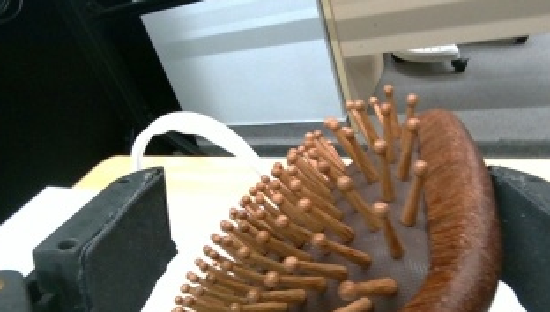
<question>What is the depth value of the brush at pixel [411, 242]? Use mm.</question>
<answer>The brush at pixel [411, 242] sits about 68mm away.</answer>
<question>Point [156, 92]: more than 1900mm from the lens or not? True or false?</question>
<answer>false</answer>
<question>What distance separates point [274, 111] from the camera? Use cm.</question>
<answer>Somewhere near 158.2cm.</answer>
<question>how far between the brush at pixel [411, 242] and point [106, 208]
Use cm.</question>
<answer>They're about 6.0cm apart.</answer>
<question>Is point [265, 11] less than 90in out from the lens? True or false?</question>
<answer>true</answer>
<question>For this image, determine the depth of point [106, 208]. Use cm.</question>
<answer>About 7.9cm from the camera.</answer>
